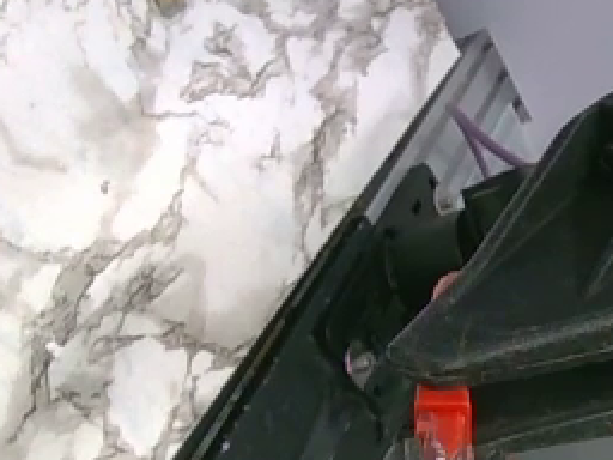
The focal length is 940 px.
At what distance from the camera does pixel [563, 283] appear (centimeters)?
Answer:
I'd say 16.8 cm.
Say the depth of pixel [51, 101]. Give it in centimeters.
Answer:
Depth: 44.2 cm.
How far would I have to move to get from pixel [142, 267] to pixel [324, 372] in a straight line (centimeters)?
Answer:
I get 13.0 cm.
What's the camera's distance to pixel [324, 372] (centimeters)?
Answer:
Somewhere near 53.3 cm.
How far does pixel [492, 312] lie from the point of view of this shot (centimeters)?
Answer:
It's roughly 16.5 cm from the lens.
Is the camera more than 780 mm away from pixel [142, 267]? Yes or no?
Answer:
no
